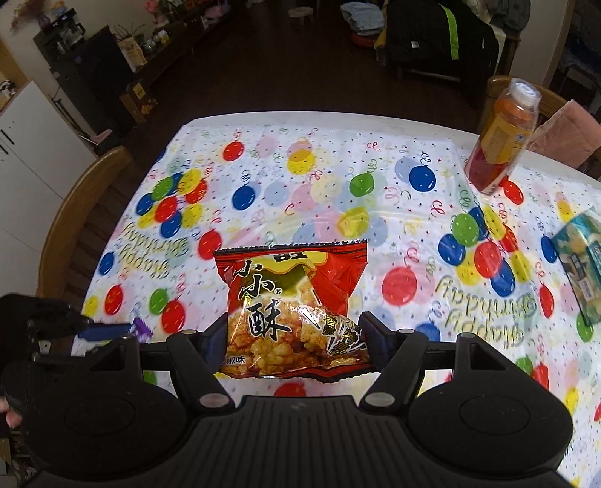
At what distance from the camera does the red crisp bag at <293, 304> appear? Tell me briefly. It's 12 cm away.
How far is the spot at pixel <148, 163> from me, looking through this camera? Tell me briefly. The depth is 158 cm.
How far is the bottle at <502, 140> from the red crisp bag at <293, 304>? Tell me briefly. ~34 cm
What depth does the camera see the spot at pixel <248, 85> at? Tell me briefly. I'd estimate 179 cm.
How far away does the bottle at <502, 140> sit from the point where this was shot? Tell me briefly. 27 cm or so.
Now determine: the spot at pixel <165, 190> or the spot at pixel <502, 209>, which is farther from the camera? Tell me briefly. The spot at pixel <165, 190> sits farther back.
